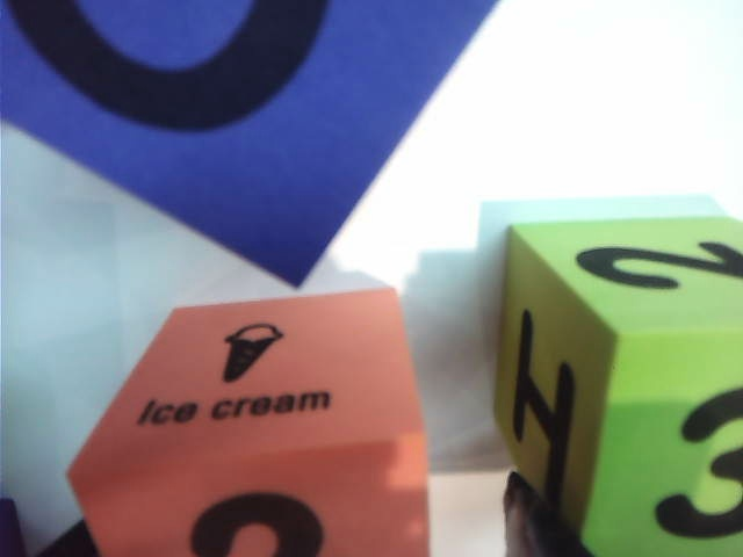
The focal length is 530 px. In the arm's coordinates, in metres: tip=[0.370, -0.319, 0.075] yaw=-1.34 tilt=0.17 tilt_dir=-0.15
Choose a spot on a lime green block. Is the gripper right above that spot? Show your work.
Lime green block: pixel (628, 383)
Going straight down, the gripper lands at: (334, 386)
Error right in the picture ≈ 0.041 m
Error up in the picture ≈ 0.031 m
Picture right, in the arm's axes = (cos(yaw), sin(yaw)) = (cos(-1.34), sin(-1.34)) = (0.229, -0.973)
Picture up, in the arm's axes = (-sin(yaw), cos(yaw)) = (0.973, 0.229)
Move = error right × picture right + error up × picture up = 0.041 × (0.229, -0.973) + 0.031 × (0.973, 0.229) = (0.040, -0.033) m
New position = tip + move = (0.370, -0.319) + (0.040, -0.033) = (0.410, -0.352) m
Distance to move = √(0.040² + (-0.033)²) = 0.052 m
Lined up (within 0.02 m)? 0.052 ≥ 0.02, so no
